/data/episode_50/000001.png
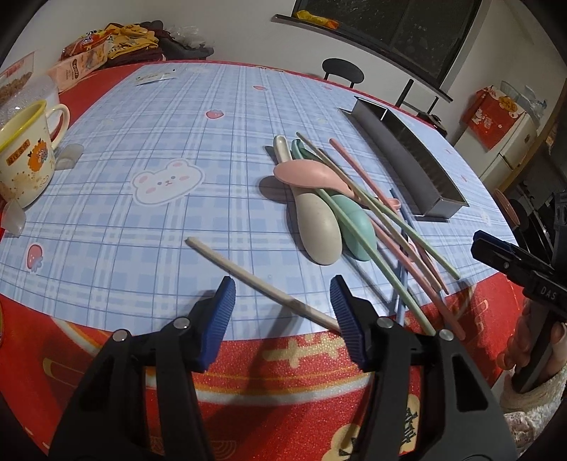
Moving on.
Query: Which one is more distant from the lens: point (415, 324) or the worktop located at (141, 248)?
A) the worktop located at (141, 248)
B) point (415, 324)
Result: B)
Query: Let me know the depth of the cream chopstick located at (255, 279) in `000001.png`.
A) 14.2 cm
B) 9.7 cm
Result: A)
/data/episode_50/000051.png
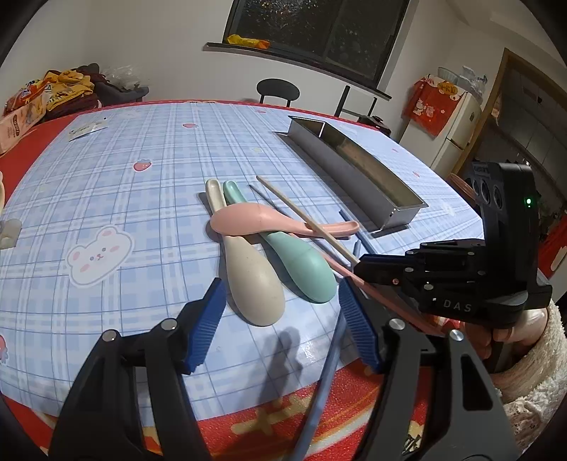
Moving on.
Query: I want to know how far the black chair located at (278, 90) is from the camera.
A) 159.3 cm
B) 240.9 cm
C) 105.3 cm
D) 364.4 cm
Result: C)
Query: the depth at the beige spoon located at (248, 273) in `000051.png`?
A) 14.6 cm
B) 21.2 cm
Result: A)
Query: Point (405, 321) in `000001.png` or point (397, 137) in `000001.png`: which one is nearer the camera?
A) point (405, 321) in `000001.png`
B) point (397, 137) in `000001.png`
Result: A)
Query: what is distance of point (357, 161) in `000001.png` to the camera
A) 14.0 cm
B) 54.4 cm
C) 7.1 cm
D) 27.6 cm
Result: D)
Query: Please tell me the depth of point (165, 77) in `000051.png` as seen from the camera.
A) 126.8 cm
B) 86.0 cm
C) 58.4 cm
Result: B)
